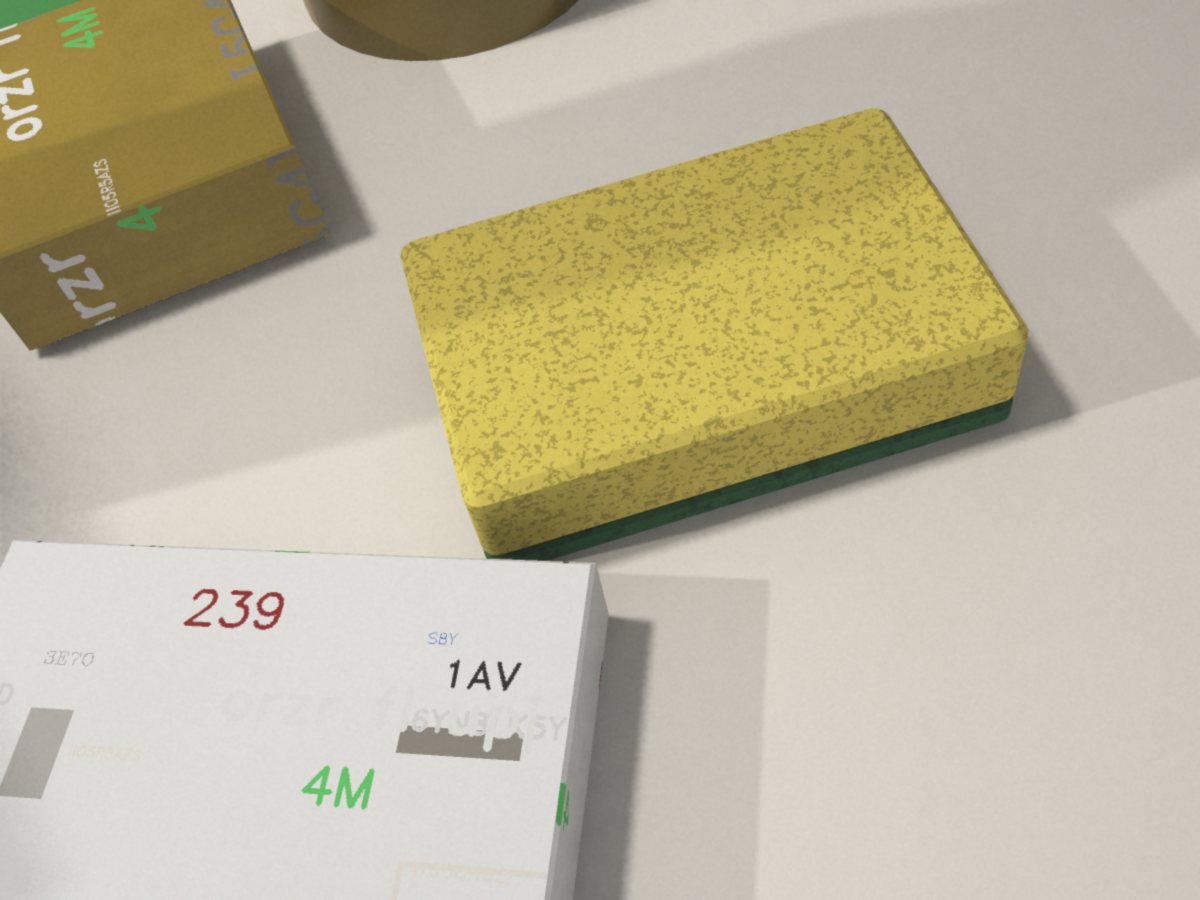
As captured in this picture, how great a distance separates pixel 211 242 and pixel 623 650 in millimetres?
140

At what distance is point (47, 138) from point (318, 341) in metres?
0.081

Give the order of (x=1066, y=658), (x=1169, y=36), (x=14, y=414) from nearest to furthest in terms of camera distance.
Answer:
(x=1066, y=658) < (x=14, y=414) < (x=1169, y=36)

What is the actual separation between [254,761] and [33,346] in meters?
0.137

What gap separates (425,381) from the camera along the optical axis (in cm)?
27.9

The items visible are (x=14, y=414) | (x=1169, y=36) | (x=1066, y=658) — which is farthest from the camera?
(x=1169, y=36)

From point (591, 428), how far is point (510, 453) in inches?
0.61

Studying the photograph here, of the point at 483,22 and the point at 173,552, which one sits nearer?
the point at 173,552

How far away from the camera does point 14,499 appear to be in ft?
0.899

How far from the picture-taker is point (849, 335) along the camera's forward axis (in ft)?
0.776

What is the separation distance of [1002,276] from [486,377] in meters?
0.117

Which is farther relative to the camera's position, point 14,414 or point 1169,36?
point 1169,36

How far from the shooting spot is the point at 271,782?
206 millimetres

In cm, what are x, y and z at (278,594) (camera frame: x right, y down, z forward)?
(-5.8, 2.6, 22.7)

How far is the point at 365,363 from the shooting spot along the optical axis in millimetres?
284

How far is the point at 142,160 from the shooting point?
11.27 inches

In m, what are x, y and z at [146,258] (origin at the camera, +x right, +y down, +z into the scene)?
(-0.104, -0.044, 0.289)

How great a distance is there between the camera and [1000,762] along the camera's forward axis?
21.4 cm

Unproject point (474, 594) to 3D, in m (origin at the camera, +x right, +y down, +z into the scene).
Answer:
(-0.022, 0.025, 0.222)

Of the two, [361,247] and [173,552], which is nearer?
[173,552]

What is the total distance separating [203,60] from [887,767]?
0.742 feet

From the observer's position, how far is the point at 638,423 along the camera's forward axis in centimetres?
23.1

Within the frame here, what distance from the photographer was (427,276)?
0.259m
